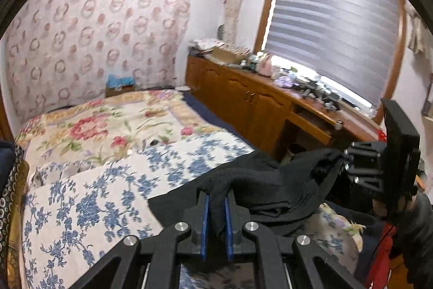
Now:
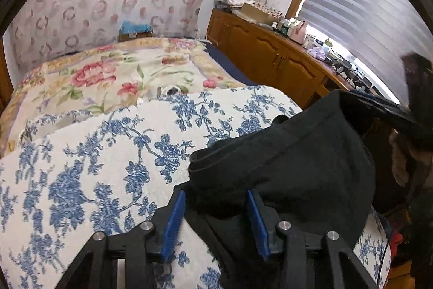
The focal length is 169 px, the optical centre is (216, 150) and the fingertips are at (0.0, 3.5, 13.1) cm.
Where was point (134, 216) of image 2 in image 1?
[127, 217]
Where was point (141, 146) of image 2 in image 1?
[130, 181]
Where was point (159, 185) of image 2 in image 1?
[140, 201]
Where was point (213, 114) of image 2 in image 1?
[173, 160]
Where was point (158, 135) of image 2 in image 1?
[140, 175]
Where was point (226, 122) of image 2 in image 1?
[180, 164]
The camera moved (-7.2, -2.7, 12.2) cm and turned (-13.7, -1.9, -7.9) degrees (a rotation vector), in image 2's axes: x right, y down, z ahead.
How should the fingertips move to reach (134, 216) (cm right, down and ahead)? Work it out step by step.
Match in image 1: (127, 217)
Lens distortion: too large to triangulate
Estimated depth: about 12.4 cm
Right of the camera: about -7.0 cm
Down from the camera: about 5.6 cm
From the fingertips = (right, down, depth) - fingertips = (-7.0, 5.6, 12.4) - (0.0, 3.5, 13.1) = (-7.0, 2.1, -0.7) cm
Between the fingers? no
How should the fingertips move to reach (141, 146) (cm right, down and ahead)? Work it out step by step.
Match in image 1: (130, 181)
Lens distortion: too large to triangulate
Estimated depth: about 16.7 cm
Right of the camera: about -7.9 cm
Down from the camera: about -0.4 cm
From the fingertips = (right, down, depth) - fingertips = (-7.9, -0.4, 16.7) - (0.0, 3.5, 13.1) = (-7.9, -3.9, 3.6) cm
Between the fingers? no
